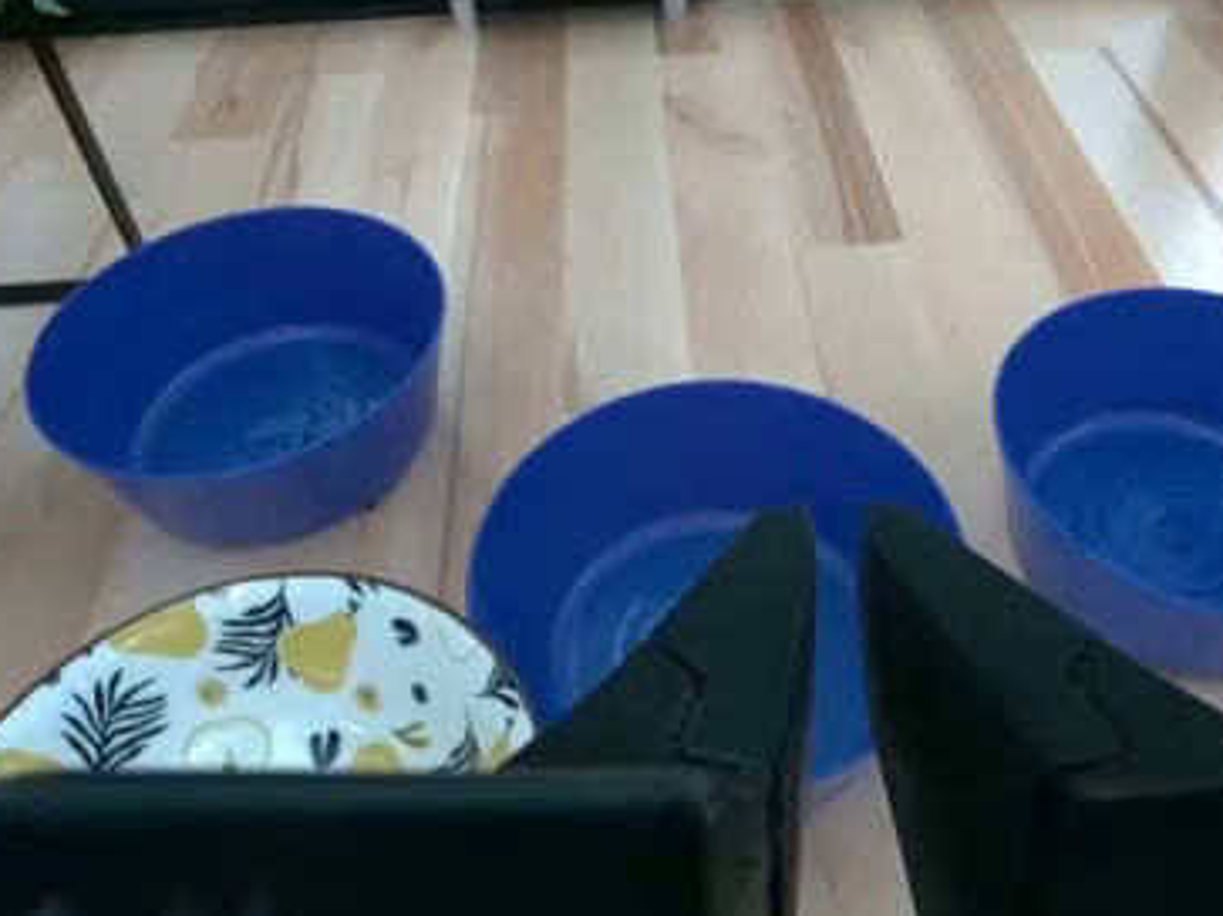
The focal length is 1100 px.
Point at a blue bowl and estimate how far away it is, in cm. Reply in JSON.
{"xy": [230, 378], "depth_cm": 38.5}
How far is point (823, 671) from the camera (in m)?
0.302
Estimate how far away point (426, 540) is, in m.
0.337
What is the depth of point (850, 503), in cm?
31.6
